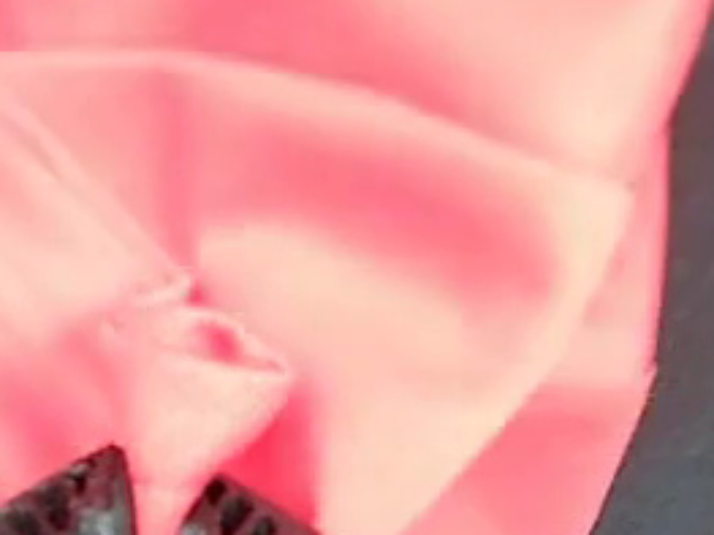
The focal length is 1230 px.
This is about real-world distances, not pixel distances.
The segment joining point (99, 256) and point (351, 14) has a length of 5 cm.
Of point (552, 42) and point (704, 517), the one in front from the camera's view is point (552, 42).
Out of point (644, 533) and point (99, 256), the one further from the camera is point (644, 533).
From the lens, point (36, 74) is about 16 cm away.
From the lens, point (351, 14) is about 16 cm away.
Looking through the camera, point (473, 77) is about 16 cm away.
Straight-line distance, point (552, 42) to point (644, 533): 9 cm.
